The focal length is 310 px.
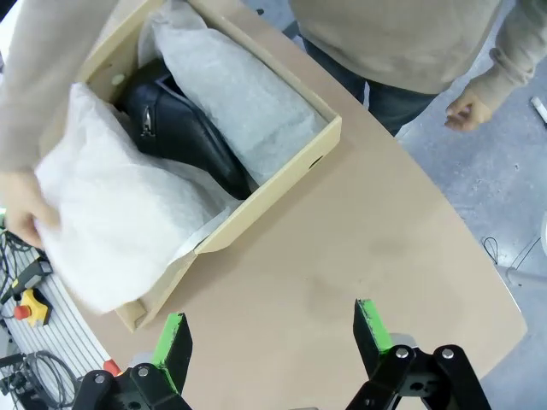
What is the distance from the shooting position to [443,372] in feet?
0.265

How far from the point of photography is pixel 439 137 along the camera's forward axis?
121.6 centimetres

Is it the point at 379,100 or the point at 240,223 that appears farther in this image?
the point at 379,100

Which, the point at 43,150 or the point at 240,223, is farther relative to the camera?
the point at 43,150

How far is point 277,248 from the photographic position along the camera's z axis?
428mm

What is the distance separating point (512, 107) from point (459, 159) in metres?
0.450

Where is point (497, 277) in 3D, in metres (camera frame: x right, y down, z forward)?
(0.335, 0.095, 0.371)

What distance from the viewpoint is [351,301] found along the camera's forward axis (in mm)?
408

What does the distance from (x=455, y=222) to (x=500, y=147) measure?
117.2 cm

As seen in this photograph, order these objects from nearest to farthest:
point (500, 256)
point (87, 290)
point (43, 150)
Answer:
point (87, 290)
point (43, 150)
point (500, 256)

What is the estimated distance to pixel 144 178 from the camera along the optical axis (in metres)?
0.337

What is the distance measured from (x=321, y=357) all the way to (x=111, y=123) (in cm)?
43.4

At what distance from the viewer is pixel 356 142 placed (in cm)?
41.3

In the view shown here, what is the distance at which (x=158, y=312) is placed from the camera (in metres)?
0.455

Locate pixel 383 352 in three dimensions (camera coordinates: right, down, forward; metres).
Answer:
(0.040, 0.049, 0.098)

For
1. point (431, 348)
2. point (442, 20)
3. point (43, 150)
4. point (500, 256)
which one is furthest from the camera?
point (500, 256)

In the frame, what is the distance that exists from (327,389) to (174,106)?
1.489 feet

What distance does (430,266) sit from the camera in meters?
0.390

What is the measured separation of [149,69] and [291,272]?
0.359 meters

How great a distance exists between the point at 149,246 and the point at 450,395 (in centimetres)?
33.8

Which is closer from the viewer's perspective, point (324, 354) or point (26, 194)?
point (26, 194)

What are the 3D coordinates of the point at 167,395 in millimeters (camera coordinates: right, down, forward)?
(-33, 58, 83)

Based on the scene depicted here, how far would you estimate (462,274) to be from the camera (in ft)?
1.250
